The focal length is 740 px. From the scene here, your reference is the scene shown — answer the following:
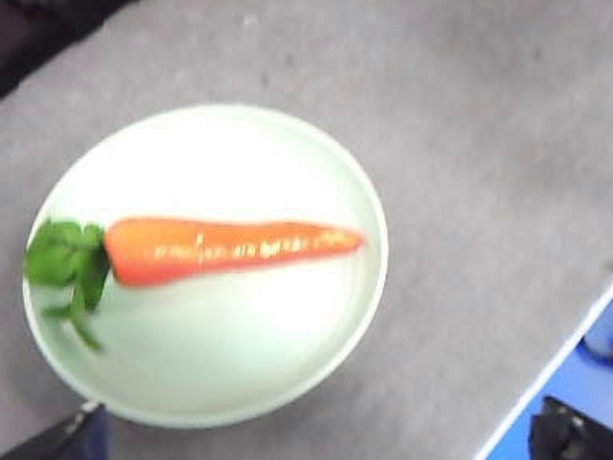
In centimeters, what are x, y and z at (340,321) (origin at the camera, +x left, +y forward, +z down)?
(-1.9, 40.0, 5.0)

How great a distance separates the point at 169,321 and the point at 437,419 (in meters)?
0.156

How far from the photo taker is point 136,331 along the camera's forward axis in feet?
1.354

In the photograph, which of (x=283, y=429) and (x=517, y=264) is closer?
(x=283, y=429)

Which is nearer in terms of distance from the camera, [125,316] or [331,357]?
[331,357]

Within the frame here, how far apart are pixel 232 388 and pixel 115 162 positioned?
0.511 feet

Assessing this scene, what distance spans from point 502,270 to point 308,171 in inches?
5.02

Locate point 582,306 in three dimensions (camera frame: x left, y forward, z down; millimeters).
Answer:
(-153, 408, 43)

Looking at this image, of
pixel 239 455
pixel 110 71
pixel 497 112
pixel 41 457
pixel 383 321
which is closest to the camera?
pixel 41 457

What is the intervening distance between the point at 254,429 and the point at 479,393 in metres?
0.121

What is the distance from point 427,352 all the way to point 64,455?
12.21 inches

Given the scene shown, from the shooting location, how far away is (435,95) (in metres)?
0.490

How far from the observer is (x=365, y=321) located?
0.388 metres

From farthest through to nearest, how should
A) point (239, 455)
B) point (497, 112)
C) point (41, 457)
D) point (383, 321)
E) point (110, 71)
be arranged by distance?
1. point (110, 71)
2. point (497, 112)
3. point (383, 321)
4. point (239, 455)
5. point (41, 457)

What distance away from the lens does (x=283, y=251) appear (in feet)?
1.366

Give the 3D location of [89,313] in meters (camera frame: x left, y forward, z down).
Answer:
(0.122, 0.417, 0.047)

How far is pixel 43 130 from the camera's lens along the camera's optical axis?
49.4 cm

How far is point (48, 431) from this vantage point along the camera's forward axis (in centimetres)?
11.6

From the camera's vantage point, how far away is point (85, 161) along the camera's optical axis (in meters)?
0.441

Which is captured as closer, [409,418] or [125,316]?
[409,418]

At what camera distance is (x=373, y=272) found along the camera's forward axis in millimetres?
405

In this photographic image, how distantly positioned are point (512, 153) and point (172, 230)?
214 mm

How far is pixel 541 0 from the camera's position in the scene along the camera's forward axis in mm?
528
